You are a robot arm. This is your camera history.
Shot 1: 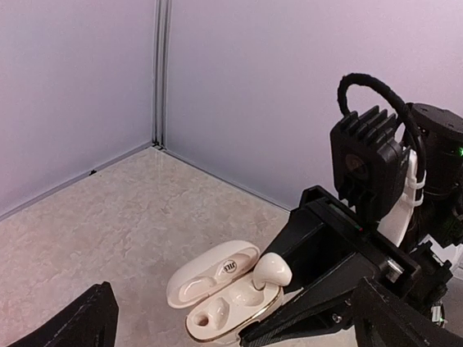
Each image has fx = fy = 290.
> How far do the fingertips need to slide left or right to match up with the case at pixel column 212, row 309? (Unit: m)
left: 0.009 m
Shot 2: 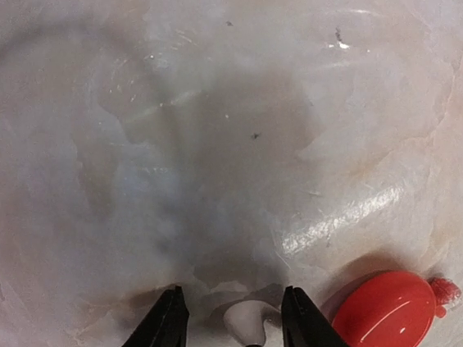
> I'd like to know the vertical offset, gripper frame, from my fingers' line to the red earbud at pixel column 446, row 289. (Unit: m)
down: 0.009 m
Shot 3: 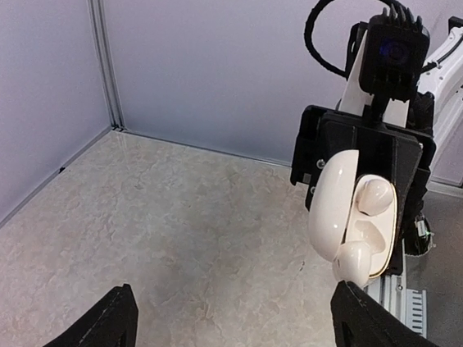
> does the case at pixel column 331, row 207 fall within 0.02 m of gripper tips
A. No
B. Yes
A
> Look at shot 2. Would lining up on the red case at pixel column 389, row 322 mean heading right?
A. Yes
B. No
A
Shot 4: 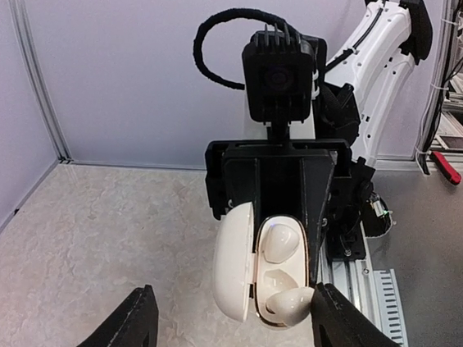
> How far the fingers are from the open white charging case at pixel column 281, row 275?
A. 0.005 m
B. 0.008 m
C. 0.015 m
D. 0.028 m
D
